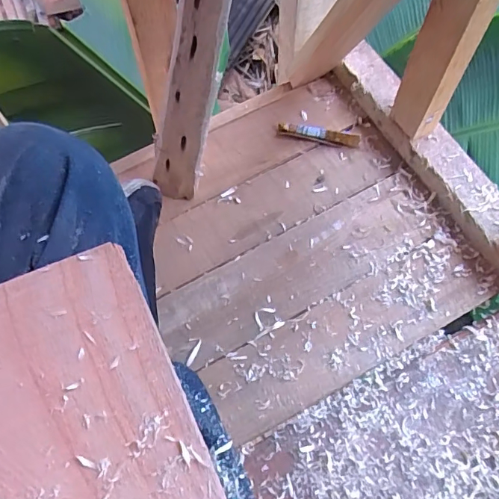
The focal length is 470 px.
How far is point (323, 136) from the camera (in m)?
0.590
